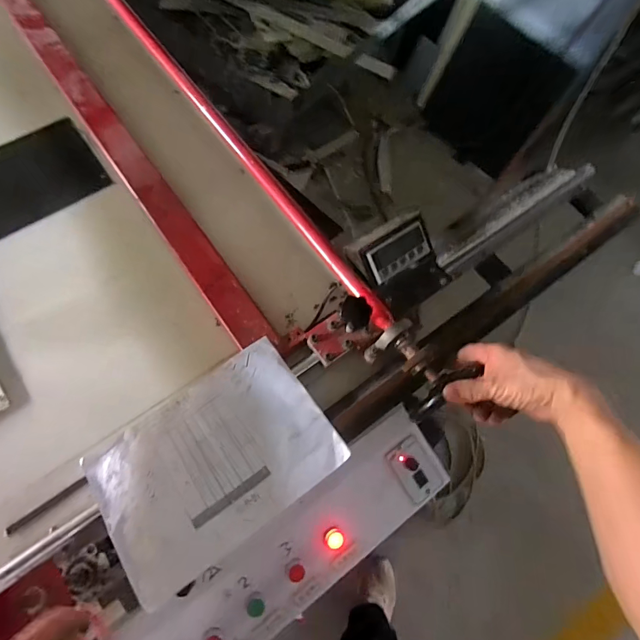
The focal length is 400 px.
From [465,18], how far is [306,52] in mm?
730

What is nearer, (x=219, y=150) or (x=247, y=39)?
(x=219, y=150)

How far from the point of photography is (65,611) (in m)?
0.300

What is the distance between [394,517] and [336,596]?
825 millimetres

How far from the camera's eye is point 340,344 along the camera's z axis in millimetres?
581

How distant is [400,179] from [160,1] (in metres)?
1.256

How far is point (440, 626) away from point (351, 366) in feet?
4.203

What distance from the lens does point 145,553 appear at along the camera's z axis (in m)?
0.478

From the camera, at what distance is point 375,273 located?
57.9 centimetres

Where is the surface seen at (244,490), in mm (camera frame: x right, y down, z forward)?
(-96, 217, 508)

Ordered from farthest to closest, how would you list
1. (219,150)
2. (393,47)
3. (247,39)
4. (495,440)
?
(393,47) → (247,39) → (495,440) → (219,150)

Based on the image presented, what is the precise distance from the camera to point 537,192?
75.3cm

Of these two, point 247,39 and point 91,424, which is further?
point 247,39

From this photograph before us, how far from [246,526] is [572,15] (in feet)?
6.775

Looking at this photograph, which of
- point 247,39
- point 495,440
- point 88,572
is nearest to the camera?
point 88,572

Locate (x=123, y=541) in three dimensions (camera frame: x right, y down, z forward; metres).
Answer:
(-0.239, 0.269, 0.485)

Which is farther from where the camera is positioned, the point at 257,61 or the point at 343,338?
the point at 257,61

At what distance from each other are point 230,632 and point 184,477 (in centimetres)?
24.7

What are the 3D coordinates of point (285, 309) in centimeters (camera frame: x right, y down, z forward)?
(-5.5, -1.6, 64.8)

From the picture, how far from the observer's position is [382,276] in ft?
1.911

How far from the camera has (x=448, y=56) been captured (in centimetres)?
187.2

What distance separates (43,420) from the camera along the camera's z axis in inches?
22.56

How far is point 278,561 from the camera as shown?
1.936 feet
